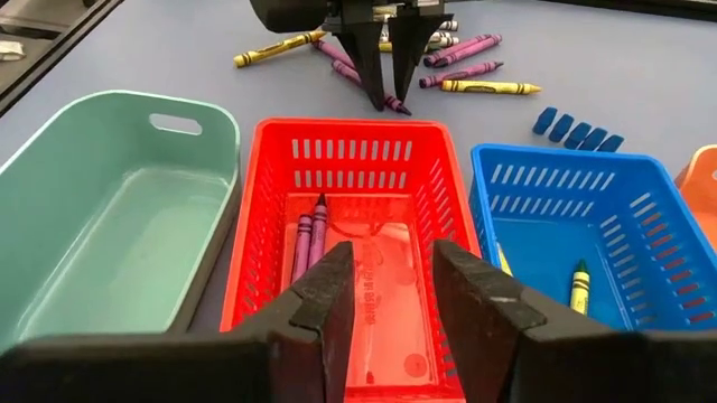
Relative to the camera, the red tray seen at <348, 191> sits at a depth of 24.8 centimeters.
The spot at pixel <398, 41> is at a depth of 29.3 centimeters.
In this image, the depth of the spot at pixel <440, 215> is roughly 20.6 centimeters.
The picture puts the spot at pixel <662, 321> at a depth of 19.2 centimeters.
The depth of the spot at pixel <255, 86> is 31.4 centimeters.
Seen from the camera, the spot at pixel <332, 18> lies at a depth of 25.4 centimeters.
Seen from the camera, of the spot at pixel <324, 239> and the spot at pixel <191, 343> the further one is the spot at pixel <324, 239>.
